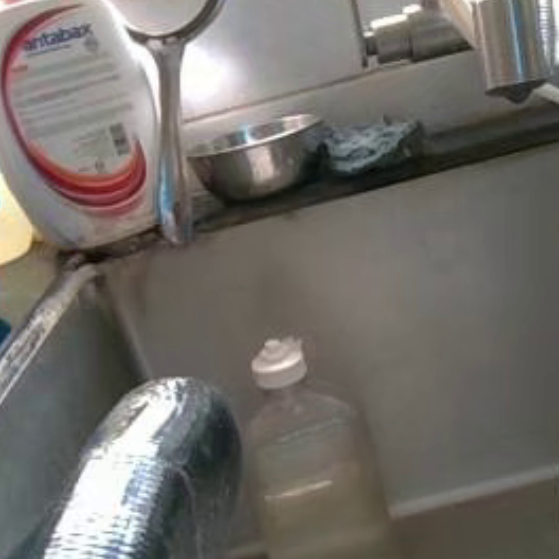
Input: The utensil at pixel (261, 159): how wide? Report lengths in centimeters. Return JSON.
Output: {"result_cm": 7.5}
